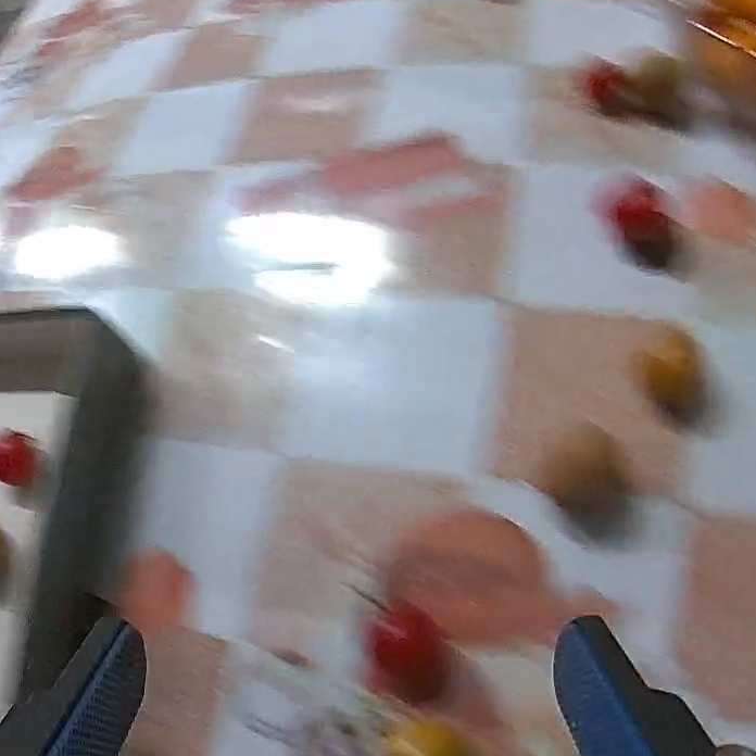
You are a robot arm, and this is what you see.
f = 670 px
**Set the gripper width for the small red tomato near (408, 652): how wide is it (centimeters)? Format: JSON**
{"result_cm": 2.2}

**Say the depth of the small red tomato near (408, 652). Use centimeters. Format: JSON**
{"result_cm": 17.7}

